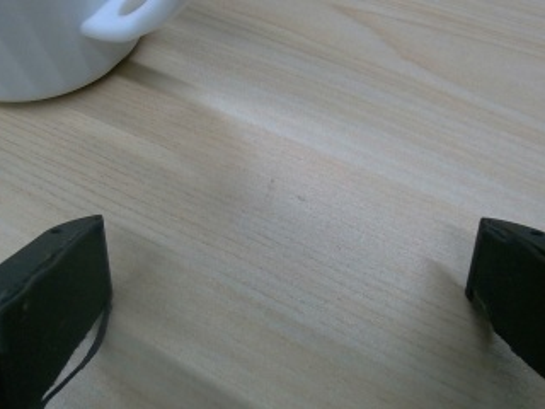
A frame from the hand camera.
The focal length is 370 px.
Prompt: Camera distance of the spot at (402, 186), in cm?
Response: 11.6cm.

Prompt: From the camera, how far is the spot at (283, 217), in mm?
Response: 110mm.

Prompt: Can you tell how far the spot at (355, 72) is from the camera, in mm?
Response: 137mm.

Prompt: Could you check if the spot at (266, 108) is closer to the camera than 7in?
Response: Yes.

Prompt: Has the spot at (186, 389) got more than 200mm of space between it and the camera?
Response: No.

